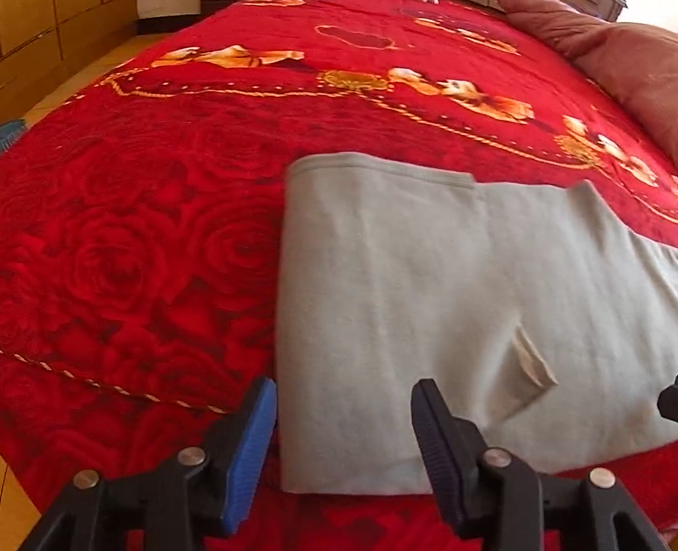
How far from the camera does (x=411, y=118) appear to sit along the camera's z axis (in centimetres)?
32.1

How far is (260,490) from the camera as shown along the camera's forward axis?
0.139m

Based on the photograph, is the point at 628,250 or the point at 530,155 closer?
the point at 628,250

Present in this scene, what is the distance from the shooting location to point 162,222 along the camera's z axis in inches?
7.74

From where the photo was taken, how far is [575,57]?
100.6 centimetres

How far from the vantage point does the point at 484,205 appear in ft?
0.735

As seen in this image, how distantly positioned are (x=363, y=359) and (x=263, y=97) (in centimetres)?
26.9

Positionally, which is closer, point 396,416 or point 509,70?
point 396,416

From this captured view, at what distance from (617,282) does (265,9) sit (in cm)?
84.7

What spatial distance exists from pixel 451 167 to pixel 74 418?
294 mm

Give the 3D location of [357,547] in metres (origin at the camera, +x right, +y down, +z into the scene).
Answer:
(0.008, 0.120, 0.129)

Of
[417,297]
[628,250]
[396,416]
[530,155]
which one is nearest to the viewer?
[396,416]

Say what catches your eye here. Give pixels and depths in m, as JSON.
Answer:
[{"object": "red rose-patterned bed cover", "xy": [129, 255], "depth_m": 0.181}]

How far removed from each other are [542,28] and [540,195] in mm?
1531

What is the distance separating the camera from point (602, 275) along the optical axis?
0.218 m

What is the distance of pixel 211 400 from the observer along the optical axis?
0.481 feet

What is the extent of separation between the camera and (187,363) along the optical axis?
15.5 centimetres

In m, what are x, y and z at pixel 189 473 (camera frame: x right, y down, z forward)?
(-0.032, 0.042, 0.066)
